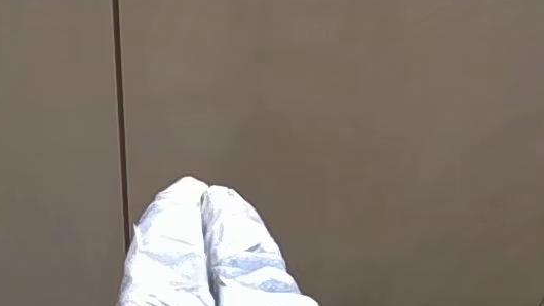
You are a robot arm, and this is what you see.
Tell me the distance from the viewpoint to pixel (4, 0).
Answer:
about 18.8 in
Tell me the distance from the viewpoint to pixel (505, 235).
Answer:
about 29.1 in
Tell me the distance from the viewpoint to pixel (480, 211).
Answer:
about 28.0 in
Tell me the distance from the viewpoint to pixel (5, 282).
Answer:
about 24.4 in
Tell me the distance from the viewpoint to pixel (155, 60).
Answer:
about 21.0 in
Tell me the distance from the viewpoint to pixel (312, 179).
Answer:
about 25.1 in
